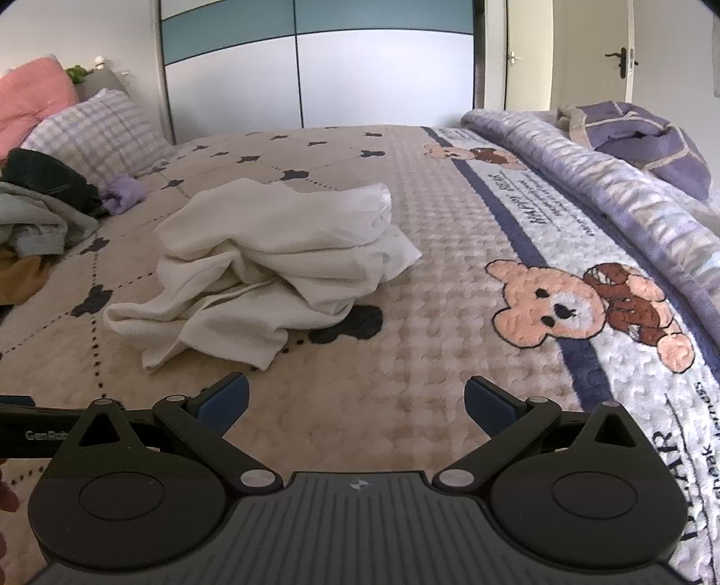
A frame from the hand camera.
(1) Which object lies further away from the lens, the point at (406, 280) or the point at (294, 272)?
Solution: The point at (406, 280).
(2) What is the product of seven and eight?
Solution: The product of seven and eight is fifty-six.
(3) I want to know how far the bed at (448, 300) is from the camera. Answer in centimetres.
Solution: 29 centimeters.
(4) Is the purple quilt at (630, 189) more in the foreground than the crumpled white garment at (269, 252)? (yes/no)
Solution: No.
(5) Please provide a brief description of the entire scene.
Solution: The photo shows a bed covered with a beige sheet bearing cartoon bears, with a crumpled white cloth lying on it. Pillows and dark and grey fabrics are gathered on the left, and purple-toned bedding lies along the right side. A cabinet with white and teal panels and a door stand in the background, while a dark two-jawed gripper occupies the foreground.
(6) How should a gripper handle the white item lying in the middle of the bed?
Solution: It should pinch a raised fold gently and lift slowly, so that the soft fabric neither slips nor drags the sheet beneath it.
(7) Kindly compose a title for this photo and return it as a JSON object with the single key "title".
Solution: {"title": "Robotic Gripper Facing a Crumpled Cloth on a Bed"}
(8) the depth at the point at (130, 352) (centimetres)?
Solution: 25 centimeters.
